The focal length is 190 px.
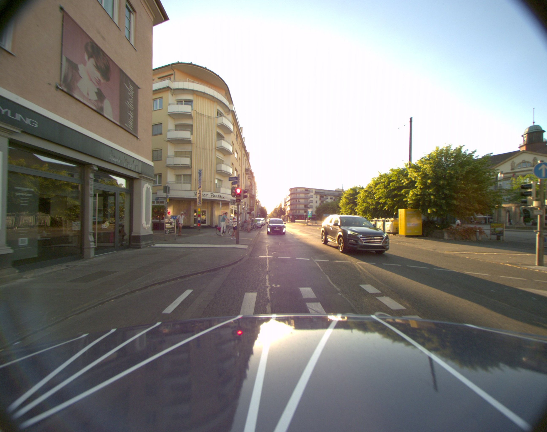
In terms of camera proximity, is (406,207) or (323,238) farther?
(406,207)

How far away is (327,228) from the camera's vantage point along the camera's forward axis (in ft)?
33.3

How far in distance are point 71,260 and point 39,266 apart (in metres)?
0.72

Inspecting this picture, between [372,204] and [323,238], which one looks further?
[372,204]

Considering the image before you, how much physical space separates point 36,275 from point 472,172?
73.6 feet

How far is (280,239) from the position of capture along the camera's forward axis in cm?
1443

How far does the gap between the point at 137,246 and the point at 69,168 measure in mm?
3651

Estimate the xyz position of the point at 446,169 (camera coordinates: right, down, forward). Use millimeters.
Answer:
(14746, -4190, 16487)

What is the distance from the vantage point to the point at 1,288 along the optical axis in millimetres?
3850

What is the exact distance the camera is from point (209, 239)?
44.1ft

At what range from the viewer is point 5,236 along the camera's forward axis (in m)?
4.25

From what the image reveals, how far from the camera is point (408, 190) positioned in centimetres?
1690

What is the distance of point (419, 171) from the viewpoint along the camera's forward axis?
16197 mm

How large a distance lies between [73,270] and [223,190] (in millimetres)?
20417

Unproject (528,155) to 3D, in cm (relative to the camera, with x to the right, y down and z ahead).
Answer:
(8008, -1962, 6068)

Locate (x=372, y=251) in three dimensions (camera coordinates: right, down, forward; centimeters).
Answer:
(397, 136, 778)

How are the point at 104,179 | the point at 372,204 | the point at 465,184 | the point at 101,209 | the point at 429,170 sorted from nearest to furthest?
the point at 104,179
the point at 429,170
the point at 465,184
the point at 372,204
the point at 101,209

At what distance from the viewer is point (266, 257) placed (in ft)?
26.3

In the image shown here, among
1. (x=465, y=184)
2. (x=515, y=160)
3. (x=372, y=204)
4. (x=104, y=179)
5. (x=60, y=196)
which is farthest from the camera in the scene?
(x=515, y=160)

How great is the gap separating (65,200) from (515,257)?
21.5 m

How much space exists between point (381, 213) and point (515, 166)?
79.5 meters

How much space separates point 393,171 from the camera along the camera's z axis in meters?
19.8

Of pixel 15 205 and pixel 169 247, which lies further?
pixel 169 247
